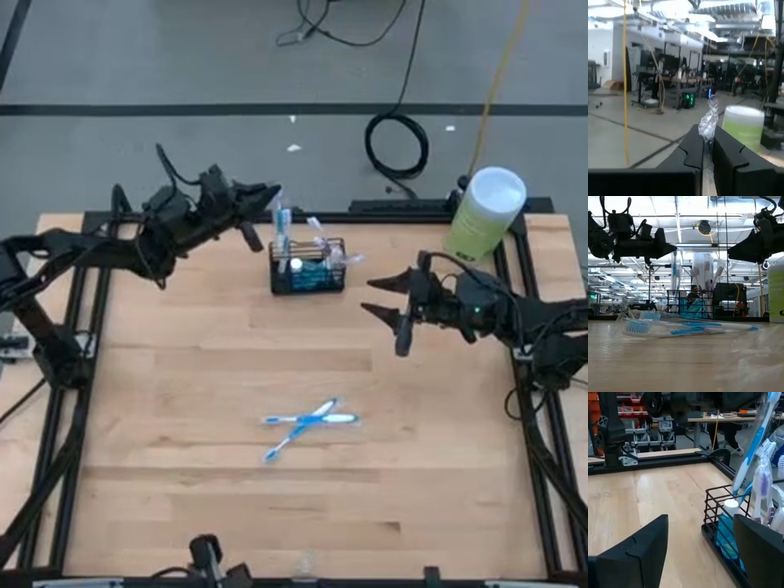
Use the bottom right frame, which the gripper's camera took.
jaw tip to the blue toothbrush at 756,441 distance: 6.8 inches
